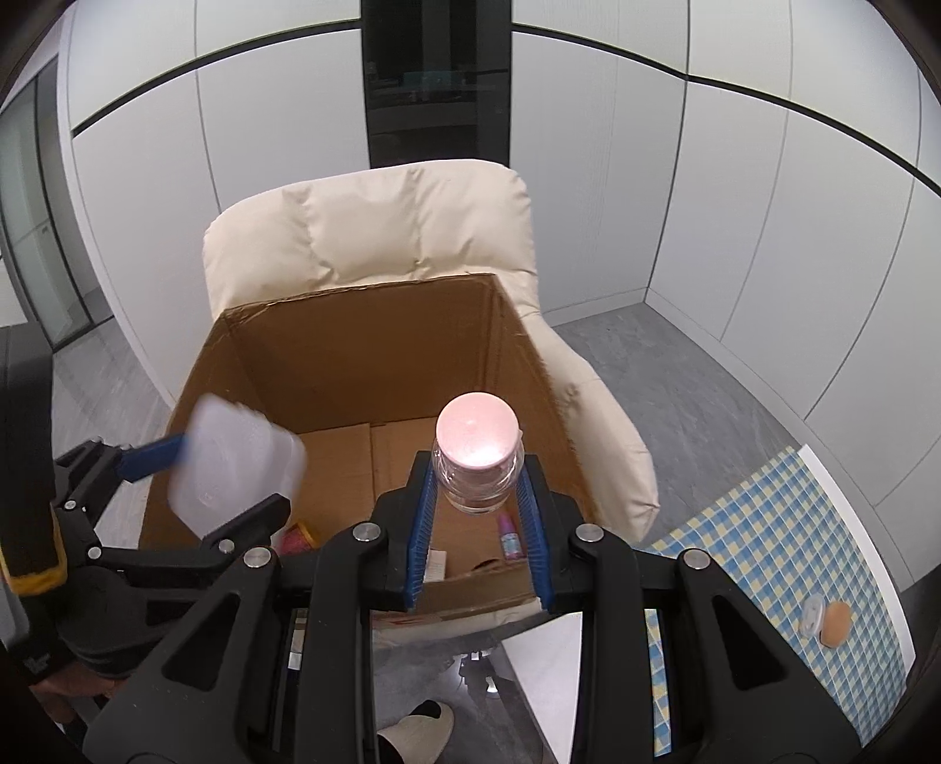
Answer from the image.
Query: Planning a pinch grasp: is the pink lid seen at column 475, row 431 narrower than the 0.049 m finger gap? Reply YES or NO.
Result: YES
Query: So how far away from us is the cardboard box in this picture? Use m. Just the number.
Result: 0.407
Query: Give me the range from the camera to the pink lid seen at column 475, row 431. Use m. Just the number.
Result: 0.092
